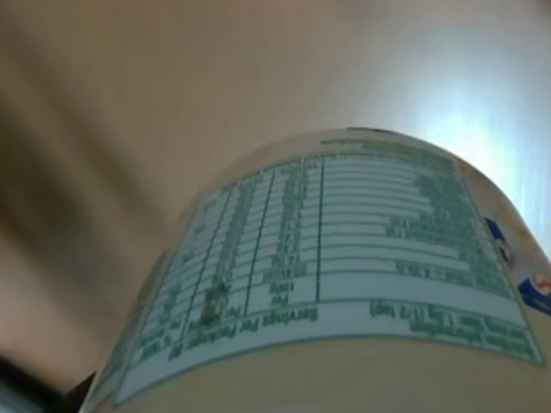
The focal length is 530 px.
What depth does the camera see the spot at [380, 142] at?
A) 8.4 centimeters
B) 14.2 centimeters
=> A) 8.4 centimeters
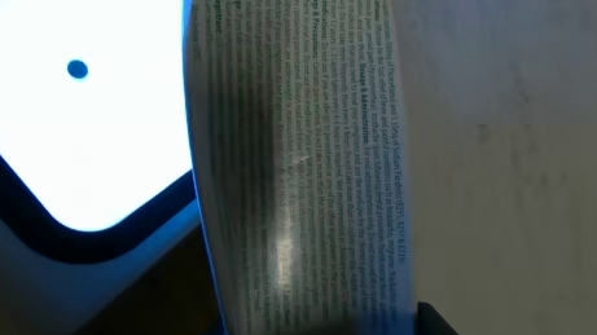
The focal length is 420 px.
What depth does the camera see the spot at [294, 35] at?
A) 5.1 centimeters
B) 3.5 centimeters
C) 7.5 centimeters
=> C) 7.5 centimeters
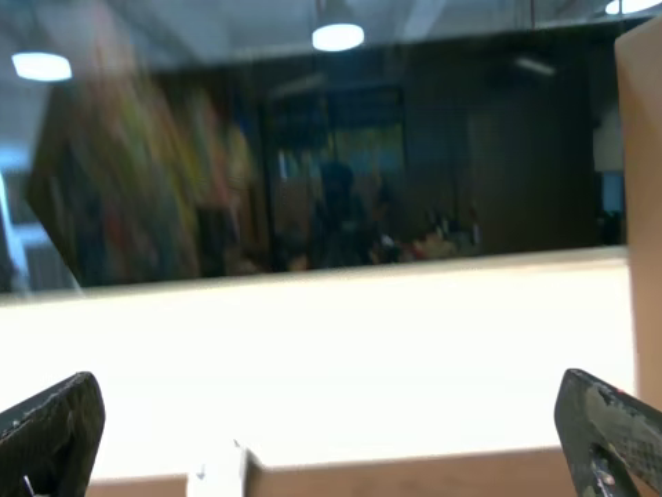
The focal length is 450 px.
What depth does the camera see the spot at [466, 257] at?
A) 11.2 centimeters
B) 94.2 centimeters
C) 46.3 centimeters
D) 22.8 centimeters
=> B) 94.2 centimeters
